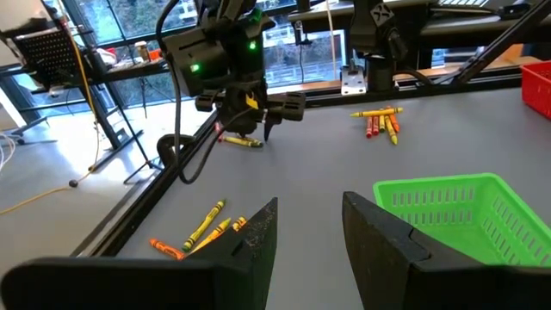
dist the spot at pixel (353, 257) to the spot at pixel (380, 69)? Report lengths in cm. Tell me briefly.

The distance from the spot at pixel (353, 257) to the spot at pixel (380, 69) is 53.5 centimetres.

dist the spot at pixel (493, 230) to the spot at pixel (195, 176)? Report lengths in cm. Tell me briefly.

The distance from the spot at pixel (493, 230) to the spot at pixel (195, 176) is 36.6 centimetres.

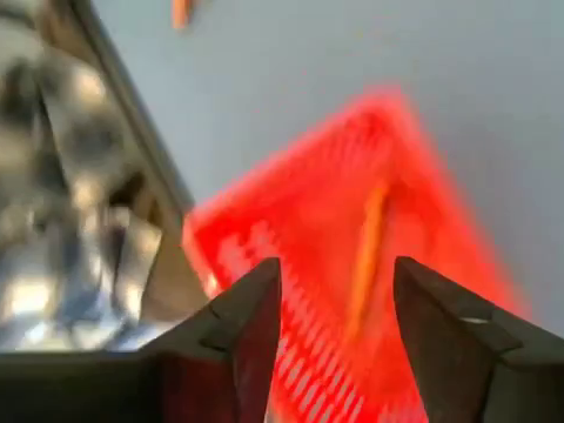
dist the spot at pixel (252, 343) to the spot at pixel (457, 190)? Report lengths in cm. Tell me briefly.

The distance from the spot at pixel (252, 343) to the spot at pixel (457, 190) is 14.7 centimetres.

dist the spot at pixel (322, 254) to the spot at pixel (393, 92)? Report lengths in cm. Tell me briefly.

The distance from the spot at pixel (322, 254) to the spot at pixel (393, 92) is 9.0 centimetres.

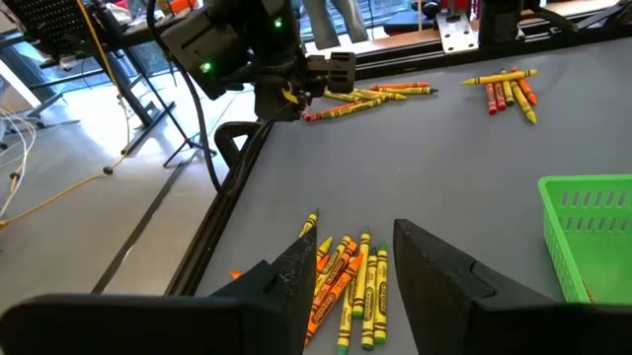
dist the spot at pixel (30, 90) to the spot at pixel (506, 235)? Report lengths in cm. Tell me briefly.

The distance from the spot at pixel (30, 90) to the spot at pixel (506, 235) is 463.4 centimetres.

dist the spot at pixel (71, 105) to the spot at pixel (79, 151)? Report lengths in cm. Tell me briefly.

The distance from the spot at pixel (71, 105) to the spot at pixel (79, 151) is 125.9 centimetres.

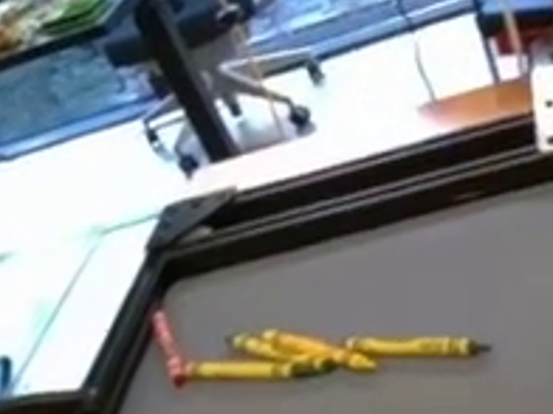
dist the spot at pixel (77, 66) to the spot at pixel (252, 159)? Report lengths in cm. Tell me briefly.

The distance from the spot at pixel (77, 66) to the spot at pixel (252, 159) is 291.9 centimetres.

dist the spot at pixel (314, 43) to the spot at pixel (430, 49)? Report lengths in cm. Tell me briefly.

The distance from the spot at pixel (314, 43) to the spot at pixel (430, 49) is 50.1 centimetres.

